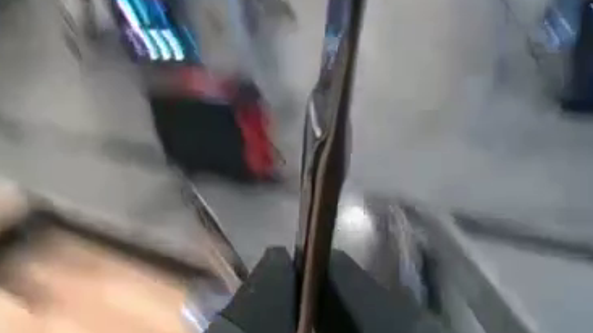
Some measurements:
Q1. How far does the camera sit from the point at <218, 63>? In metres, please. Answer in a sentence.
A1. Measured from the camera, the point at <218, 63> is 3.22 metres away.

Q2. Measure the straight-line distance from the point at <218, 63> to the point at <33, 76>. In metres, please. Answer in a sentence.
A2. Between the point at <218, 63> and the point at <33, 76>, the distance is 1.36 metres.

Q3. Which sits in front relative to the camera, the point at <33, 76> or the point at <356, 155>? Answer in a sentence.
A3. Comparing the point at <33, 76> and the point at <356, 155>, the smaller distance from the camera belongs to the point at <356, 155>.

